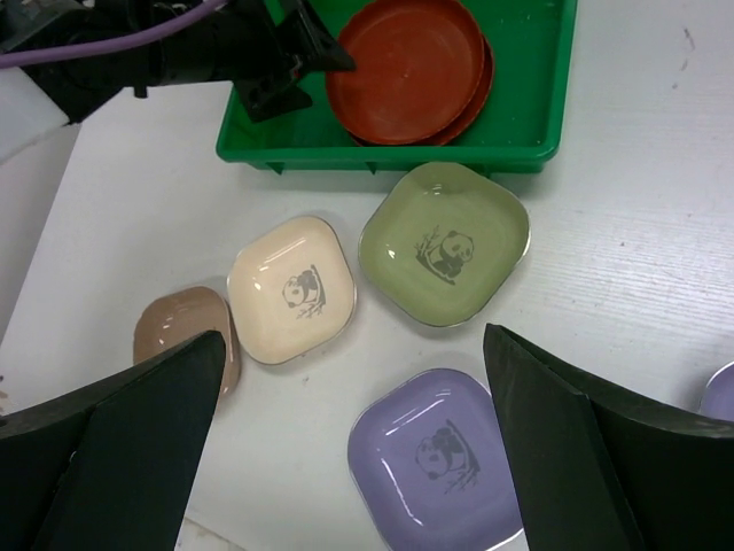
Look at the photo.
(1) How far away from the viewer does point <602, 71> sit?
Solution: It's roughly 0.430 meters from the lens.
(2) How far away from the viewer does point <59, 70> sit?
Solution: It's roughly 0.282 meters from the lens.
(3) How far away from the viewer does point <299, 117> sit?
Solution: It's roughly 0.560 meters from the lens.
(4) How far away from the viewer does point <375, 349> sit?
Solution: It's roughly 0.453 meters from the lens.
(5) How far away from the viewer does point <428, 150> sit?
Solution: It's roughly 0.415 meters from the lens.
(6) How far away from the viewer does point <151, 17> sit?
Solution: It's roughly 0.313 meters from the lens.
